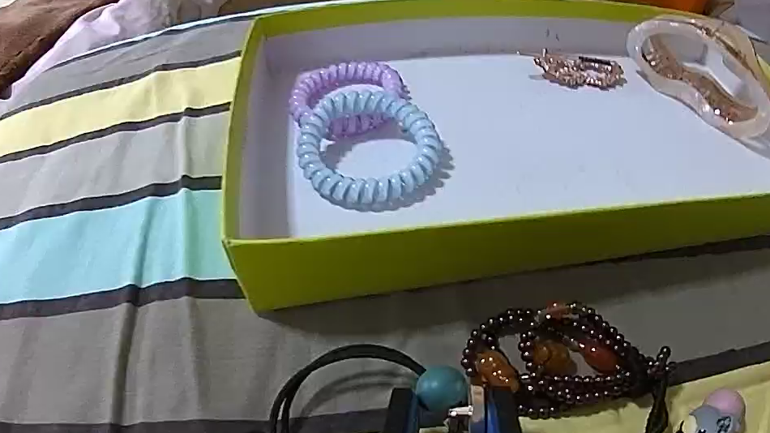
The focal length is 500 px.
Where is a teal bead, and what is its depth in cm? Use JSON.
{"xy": [444, 387], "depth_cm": 11.8}
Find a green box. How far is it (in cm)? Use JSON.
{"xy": [462, 47], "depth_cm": 24.5}
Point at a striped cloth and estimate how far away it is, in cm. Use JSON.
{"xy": [83, 373], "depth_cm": 13.1}
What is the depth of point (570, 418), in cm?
14.0
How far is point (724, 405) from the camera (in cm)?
13.1
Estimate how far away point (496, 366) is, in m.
0.143
